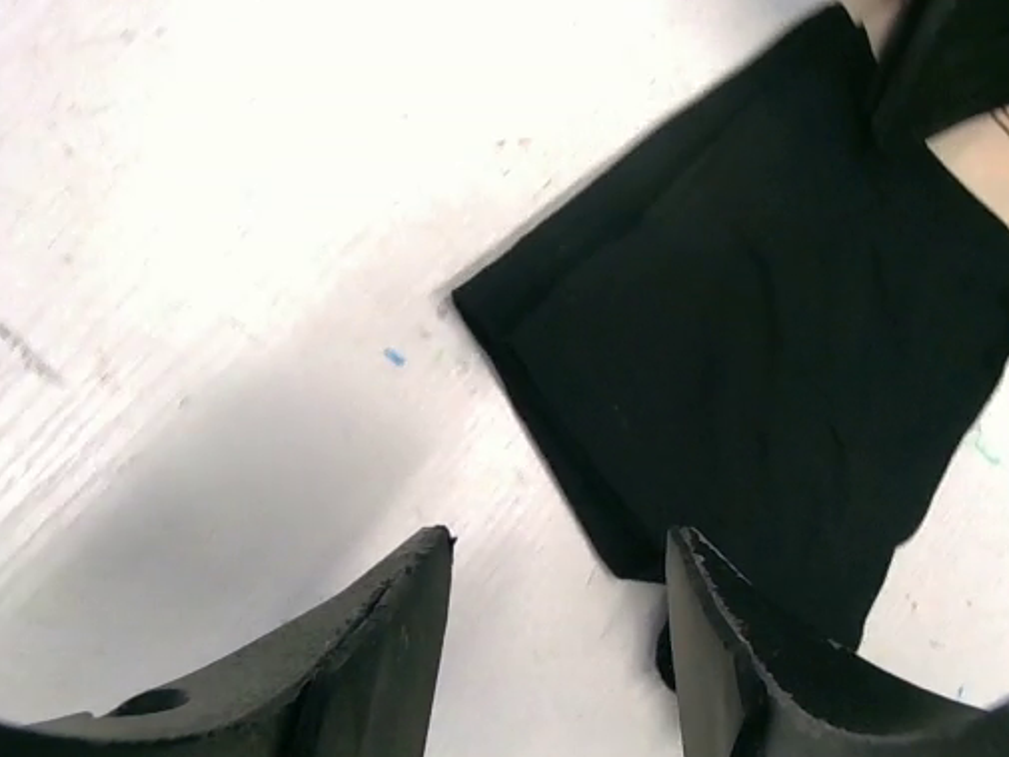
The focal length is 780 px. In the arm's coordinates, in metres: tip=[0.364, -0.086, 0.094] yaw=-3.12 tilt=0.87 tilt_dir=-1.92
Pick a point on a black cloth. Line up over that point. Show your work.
Black cloth: at (748, 342)
Spot straight below the gripper: (455, 477)
Gap right in the image ~ 0.098 m
Gap up in the image ~ 0.041 m
Image right, in the arm's axes = (cos(yaw), sin(yaw)) = (cos(-3.12), sin(-3.12)) = (-1.000, -0.022)
Image up, in the arm's axes = (-sin(yaw), cos(yaw)) = (0.022, -1.000)
Move = gap right * image right + gap up * image up = 0.098 * (-1.000, -0.022) + 0.041 * (0.022, -1.000) = (-0.097, -0.043) m
Goal = tip + move = (0.364, -0.086) + (-0.097, -0.043) = (0.267, -0.129) m
Distance to move = sqrt((-0.097)**2 + (-0.043)**2) = 0.106 m
Lined up already (within 0.02 m)? 0.106 >= 0.02, so no
